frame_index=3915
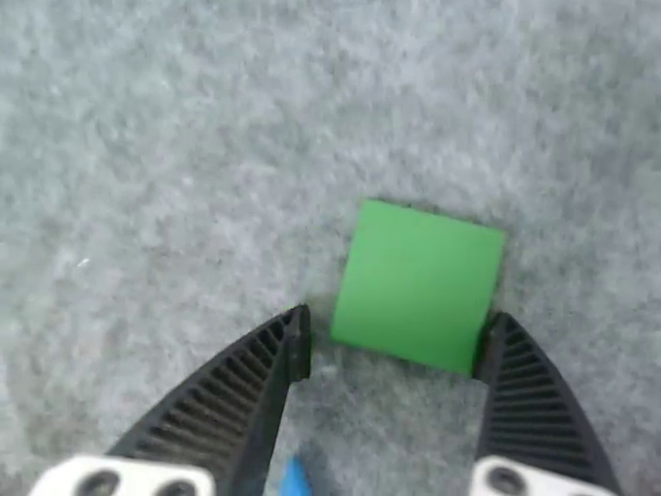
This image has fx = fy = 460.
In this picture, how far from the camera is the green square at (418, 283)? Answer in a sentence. The green square at (418, 283) lies at roughly 4.2 in from the camera.
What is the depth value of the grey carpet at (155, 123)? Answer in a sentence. Measured from the camera, the grey carpet at (155, 123) is 4.7 in away.
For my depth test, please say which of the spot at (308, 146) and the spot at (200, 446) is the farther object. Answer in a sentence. Of the spot at (308, 146) and the spot at (200, 446), the one with the larger depth is the spot at (308, 146).
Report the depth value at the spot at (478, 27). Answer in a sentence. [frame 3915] In camera coordinates, the spot at (478, 27) has a depth of 4.6 in.
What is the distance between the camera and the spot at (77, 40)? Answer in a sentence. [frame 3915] The distance between the lens and the spot at (77, 40) is 4.7 in.
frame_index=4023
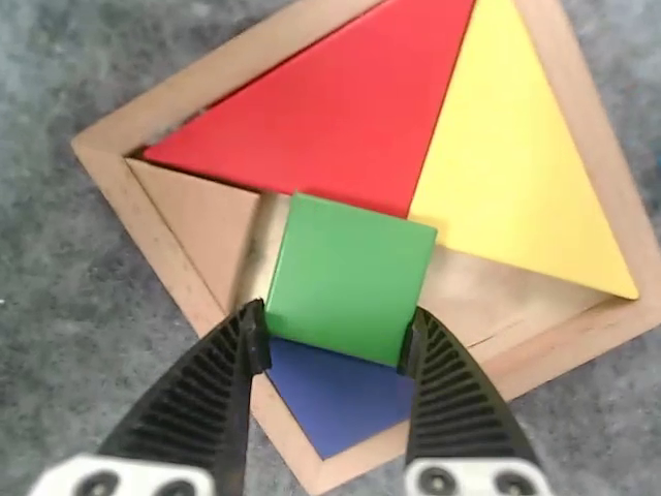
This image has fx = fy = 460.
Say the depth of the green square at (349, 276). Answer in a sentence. The distance between the lens and the green square at (349, 276) is 4.6 in.
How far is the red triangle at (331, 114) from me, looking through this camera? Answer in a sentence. The range from the camera to the red triangle at (331, 114) is 4.7 in.
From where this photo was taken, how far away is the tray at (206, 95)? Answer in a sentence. From the viewpoint of this photo, the tray at (206, 95) is 4.7 in away.
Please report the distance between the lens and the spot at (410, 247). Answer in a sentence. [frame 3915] The range from the camera to the spot at (410, 247) is 4.2 in.
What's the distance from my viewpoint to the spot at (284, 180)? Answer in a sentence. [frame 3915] From the lens, the spot at (284, 180) is about 4.7 in away.
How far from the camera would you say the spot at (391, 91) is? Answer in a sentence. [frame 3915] The spot at (391, 91) appears at a camera distance of 4.7 in.
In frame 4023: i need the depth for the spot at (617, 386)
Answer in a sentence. The z-distance from the camera to the spot at (617, 386) is 5.8 in.
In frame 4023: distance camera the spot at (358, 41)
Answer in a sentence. The camera sees the spot at (358, 41) at a depth of 4.6 in.
